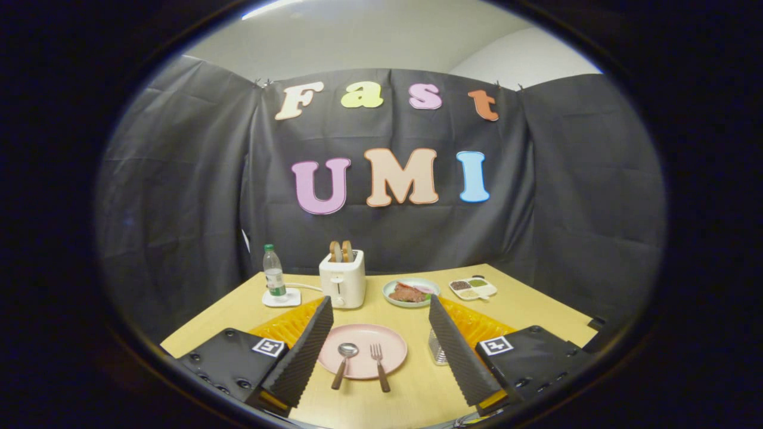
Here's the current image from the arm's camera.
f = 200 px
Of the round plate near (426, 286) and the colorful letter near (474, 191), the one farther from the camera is the colorful letter.
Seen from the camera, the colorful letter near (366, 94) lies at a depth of 859 mm.
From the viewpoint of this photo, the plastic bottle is 531 mm away.
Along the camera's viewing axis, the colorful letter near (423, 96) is 875 mm out.
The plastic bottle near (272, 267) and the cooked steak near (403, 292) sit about 437 mm from each other.
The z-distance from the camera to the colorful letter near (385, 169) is 909 mm.
